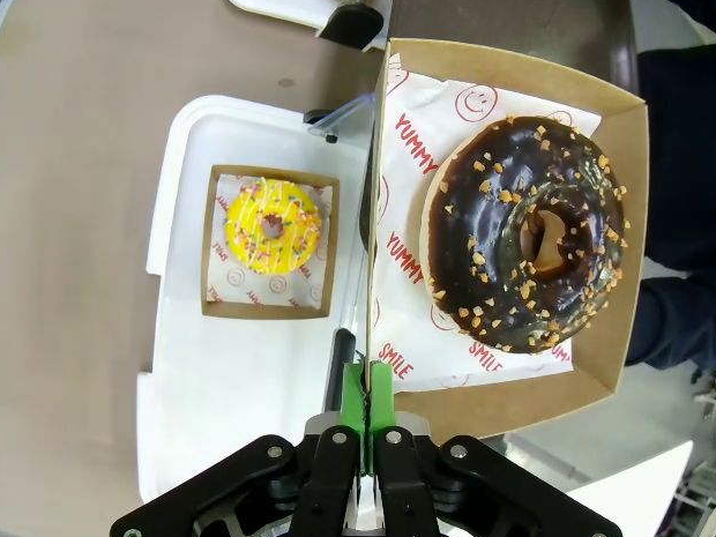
Which of the surface at (x=320, y=268) and the surface at (x=290, y=456) is at the greater distance from the camera?
=> the surface at (x=320, y=268)
How much distance separates the camera from the surface at (x=457, y=476) (centimetres)? A rough figure will do.
=> 9 centimeters
Quick one: depth of the surface at (x=187, y=112) (centimetres)? A rough figure will do.
=> 36 centimeters
How much distance separates the camera from the surface at (x=417, y=400) (centimetres)? A rough figure will do.
=> 18 centimeters
Please determine how far apart the surface at (x=417, y=400) and the surface at (x=290, y=456) are. (Unit: centimetres) A rough figure will do.
=> 10 centimeters
Let me know the depth of the surface at (x=150, y=357). (Unit: centimetres) A rough figure will do.
=> 39 centimeters
